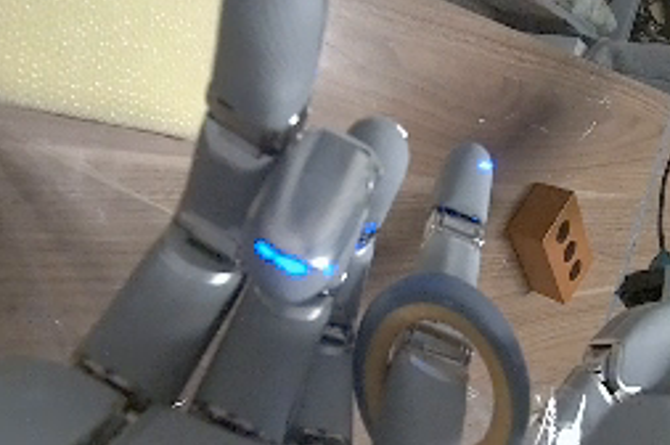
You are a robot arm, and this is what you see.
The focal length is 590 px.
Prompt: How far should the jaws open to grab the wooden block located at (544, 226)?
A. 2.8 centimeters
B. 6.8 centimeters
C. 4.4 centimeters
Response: B

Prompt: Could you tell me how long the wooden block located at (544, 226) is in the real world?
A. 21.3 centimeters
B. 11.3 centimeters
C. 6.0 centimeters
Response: B

